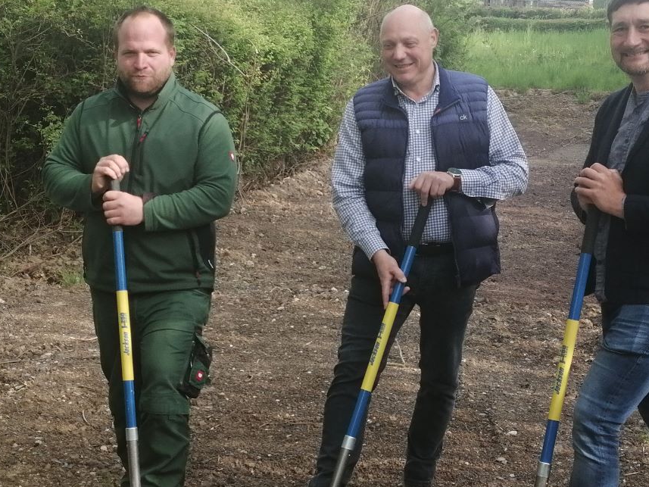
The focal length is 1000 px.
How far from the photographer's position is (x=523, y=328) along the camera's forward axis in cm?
709

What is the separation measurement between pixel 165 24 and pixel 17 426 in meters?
2.34

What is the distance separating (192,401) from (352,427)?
6.69 ft

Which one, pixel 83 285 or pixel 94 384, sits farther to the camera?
pixel 83 285

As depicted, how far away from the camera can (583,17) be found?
43.4 m

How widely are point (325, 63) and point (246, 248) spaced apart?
3462mm

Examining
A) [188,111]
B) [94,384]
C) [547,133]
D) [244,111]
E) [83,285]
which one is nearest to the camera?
[188,111]

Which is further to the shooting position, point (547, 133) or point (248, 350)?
point (547, 133)

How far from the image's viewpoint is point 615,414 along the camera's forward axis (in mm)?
3139

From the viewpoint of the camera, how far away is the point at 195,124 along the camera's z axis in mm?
3675

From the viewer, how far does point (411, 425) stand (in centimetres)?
403

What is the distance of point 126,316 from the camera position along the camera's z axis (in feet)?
11.8

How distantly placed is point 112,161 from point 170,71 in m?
0.47

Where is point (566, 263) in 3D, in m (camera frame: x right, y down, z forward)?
(2.26, 0.18, 9.31)

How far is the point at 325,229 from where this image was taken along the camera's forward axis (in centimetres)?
1059

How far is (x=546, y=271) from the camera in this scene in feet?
29.4

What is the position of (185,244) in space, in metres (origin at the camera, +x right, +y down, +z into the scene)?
(-0.51, 0.00, 3.71)

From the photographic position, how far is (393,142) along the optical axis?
3.68 meters

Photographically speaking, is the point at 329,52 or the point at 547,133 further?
the point at 547,133

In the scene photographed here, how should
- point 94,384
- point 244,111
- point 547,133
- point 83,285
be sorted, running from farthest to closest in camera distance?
point 547,133 > point 244,111 > point 83,285 > point 94,384

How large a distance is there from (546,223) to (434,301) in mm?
7829

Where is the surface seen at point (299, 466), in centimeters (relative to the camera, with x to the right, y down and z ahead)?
(-11, 101, 455)

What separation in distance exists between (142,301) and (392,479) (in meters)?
1.45
